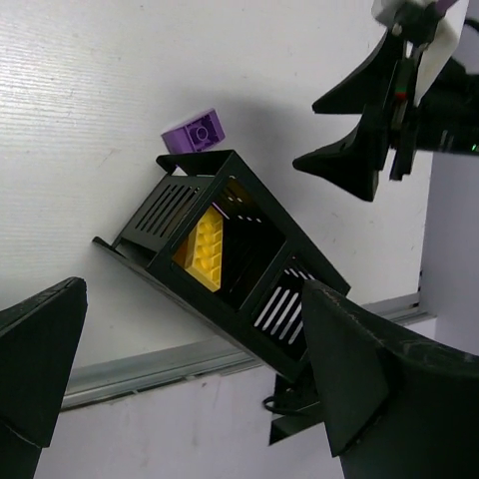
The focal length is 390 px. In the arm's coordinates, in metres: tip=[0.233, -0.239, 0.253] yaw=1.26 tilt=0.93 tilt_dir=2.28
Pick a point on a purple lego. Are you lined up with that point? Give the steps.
Purple lego: pixel (199, 134)
Going straight down, the gripper lands at: (47, 232)
Error right in the picture ≈ 0.149 m
Error up in the picture ≈ 0.093 m
Picture right, in the arm's axes = (cos(yaw), sin(yaw)) = (cos(1.26), sin(1.26)) = (0.306, 0.952)
Picture up, in the arm's axes = (-sin(yaw), cos(yaw)) = (-0.952, 0.306)
Move = error right × picture right + error up × picture up = 0.149 × (0.306, 0.952) + 0.093 × (-0.952, 0.306) = (-0.043, 0.170) m
Target = tip + move = (0.233, -0.239) + (-0.043, 0.170) = (0.190, -0.069) m
Distance to move = √((-0.043)² + 0.170²) = 0.175 m
Lined up (within 0.02 m)? 0.175 ≥ 0.02, so no
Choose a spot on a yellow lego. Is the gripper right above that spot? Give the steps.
Yellow lego: pixel (204, 254)
Going straight down, the gripper lands at: (47, 232)
Error right in the picture ≈ 0.098 m
Error up in the picture ≈ -0.015 m
Picture right, in the arm's axes = (cos(yaw), sin(yaw)) = (cos(1.26), sin(1.26)) = (0.306, 0.952)
Picture up, in the arm's axes = (-sin(yaw), cos(yaw)) = (-0.952, 0.306)
Move = error right × picture right + error up × picture up = 0.098 × (0.306, 0.952) + (-0.015) × (-0.952, 0.306) = (0.044, 0.089) m
Target = tip + move = (0.233, -0.239) + (0.044, 0.089) = (0.277, -0.150) m
Distance to move = √(0.044² + 0.089²) = 0.099 m
Lined up (within 0.02 m)? 0.099 ≥ 0.02, so no
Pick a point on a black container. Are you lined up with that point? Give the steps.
Black container: pixel (269, 256)
Going straight down, the gripper lands at: (47, 232)
Error right in the picture ≈ 0.144 m
Error up in the picture ≈ -0.018 m
Picture right, in the arm's axes = (cos(yaw), sin(yaw)) = (cos(1.26), sin(1.26)) = (0.306, 0.952)
Picture up, in the arm's axes = (-sin(yaw), cos(yaw)) = (-0.952, 0.306)
Move = error right × picture right + error up × picture up = 0.144 × (0.306, 0.952) + (-0.018) × (-0.952, 0.306) = (0.061, 0.132) m
Target = tip + move = (0.233, -0.239) + (0.061, 0.132) = (0.294, -0.107) m
Distance to move = √(0.061² + 0.132²) = 0.145 m
Lined up (within 0.02 m)? 0.145 ≥ 0.02, so no
